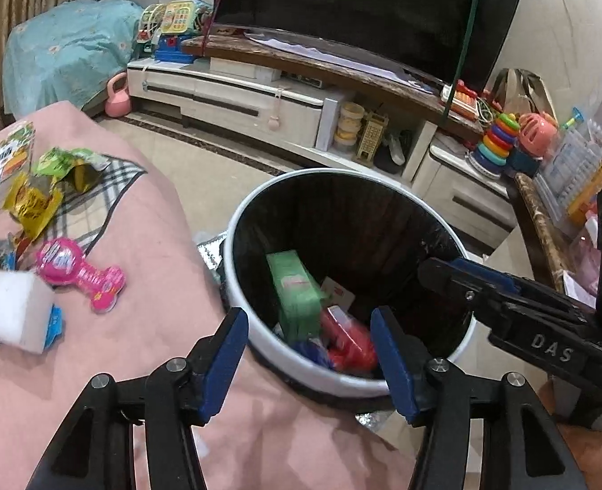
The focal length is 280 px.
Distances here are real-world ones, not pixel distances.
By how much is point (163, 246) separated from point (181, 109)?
1.13 m

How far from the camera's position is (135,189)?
21.9 centimetres

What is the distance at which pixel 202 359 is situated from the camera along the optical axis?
7.9 cm

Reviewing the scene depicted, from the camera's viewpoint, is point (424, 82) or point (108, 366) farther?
point (424, 82)

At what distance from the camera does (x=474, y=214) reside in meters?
0.81

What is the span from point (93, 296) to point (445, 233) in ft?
0.95

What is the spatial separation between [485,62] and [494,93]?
0.612 feet

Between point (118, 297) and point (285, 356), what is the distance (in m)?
0.12

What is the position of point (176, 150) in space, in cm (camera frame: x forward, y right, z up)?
(103.9, -53.0, 39.6)

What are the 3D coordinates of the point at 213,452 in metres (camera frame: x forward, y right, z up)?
(0.112, -0.048, -0.111)

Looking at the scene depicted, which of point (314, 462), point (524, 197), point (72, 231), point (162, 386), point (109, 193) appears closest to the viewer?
point (162, 386)

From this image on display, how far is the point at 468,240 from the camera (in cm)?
88.1

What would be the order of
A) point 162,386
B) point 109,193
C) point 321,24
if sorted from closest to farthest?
point 162,386 < point 109,193 < point 321,24

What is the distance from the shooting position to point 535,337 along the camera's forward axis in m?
0.08

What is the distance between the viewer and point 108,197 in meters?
0.21

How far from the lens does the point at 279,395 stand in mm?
137

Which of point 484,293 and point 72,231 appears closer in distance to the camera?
point 484,293

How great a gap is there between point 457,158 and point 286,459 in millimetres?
907

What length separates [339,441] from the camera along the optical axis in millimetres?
128

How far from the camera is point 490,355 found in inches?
19.17

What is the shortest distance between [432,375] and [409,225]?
0.665 feet

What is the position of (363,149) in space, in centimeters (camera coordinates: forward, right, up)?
(93.6, 22.3, 34.4)

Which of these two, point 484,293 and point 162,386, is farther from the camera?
point 484,293
